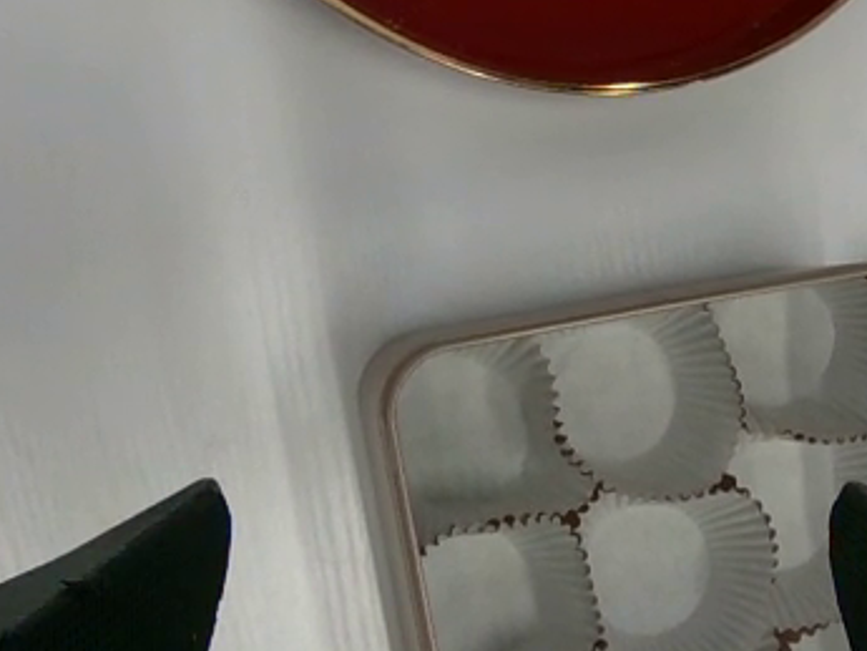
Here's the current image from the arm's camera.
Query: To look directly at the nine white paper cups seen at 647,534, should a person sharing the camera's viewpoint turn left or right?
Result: right
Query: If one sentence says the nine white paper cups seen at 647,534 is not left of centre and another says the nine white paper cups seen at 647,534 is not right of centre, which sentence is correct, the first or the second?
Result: the first
